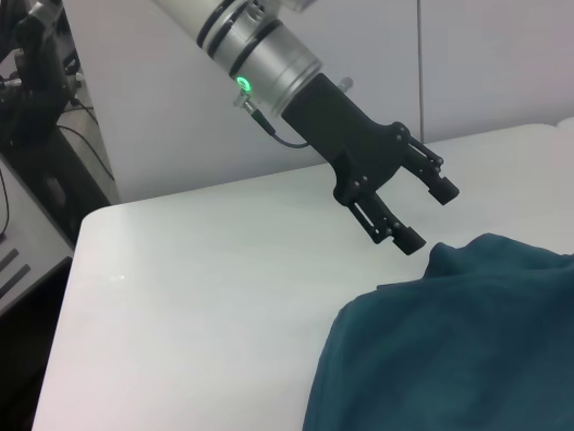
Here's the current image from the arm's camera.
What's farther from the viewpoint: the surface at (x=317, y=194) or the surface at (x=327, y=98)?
The surface at (x=317, y=194) lies farther out.
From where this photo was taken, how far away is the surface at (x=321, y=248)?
Depth: 0.661 meters.
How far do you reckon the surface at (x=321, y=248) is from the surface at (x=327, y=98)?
roughly 0.198 meters
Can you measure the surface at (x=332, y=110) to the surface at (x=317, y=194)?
Looks like 0.262 meters.
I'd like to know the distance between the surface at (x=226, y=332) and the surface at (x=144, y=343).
0.072 meters
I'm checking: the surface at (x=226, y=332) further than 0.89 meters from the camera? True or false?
false
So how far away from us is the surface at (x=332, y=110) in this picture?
The surface at (x=332, y=110) sits about 0.508 meters away.
